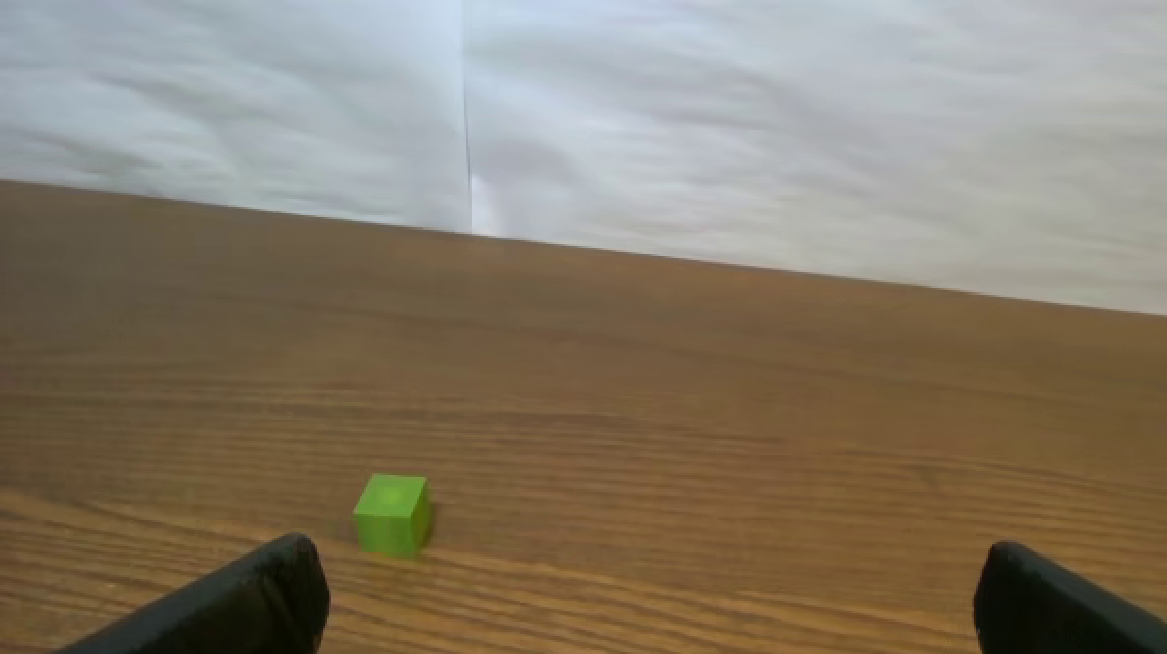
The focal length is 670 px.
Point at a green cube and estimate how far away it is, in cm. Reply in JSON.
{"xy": [391, 514], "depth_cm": 30.6}
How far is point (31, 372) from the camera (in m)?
0.411
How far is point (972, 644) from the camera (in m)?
0.298
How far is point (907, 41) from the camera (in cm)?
51.4
